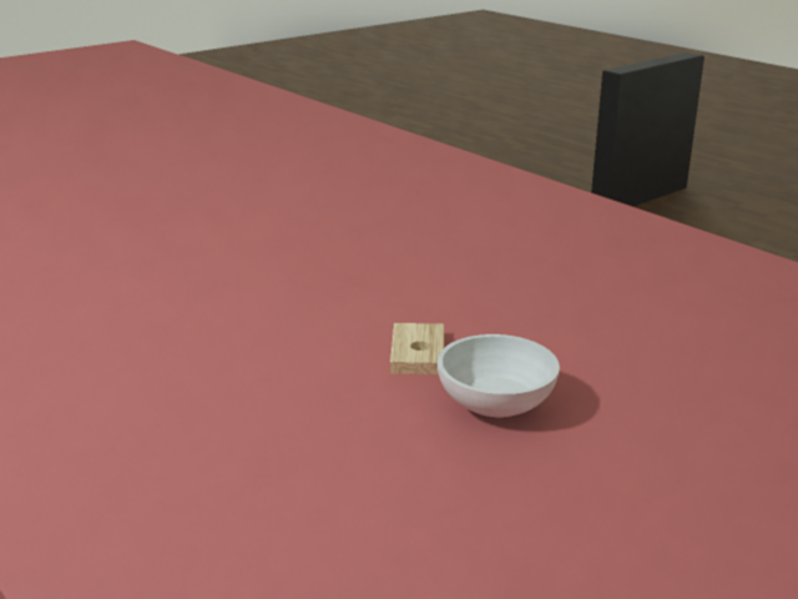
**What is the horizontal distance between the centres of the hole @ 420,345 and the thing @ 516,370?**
84 millimetres.

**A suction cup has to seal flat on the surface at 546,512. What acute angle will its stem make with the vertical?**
0 degrees.

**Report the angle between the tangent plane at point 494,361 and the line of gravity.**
35 degrees.

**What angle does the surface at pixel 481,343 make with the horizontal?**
79 degrees.

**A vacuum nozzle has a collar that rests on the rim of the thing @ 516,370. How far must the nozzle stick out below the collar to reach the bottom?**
25 millimetres.

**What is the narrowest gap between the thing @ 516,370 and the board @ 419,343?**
19 millimetres.

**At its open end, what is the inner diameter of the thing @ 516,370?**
75 millimetres.

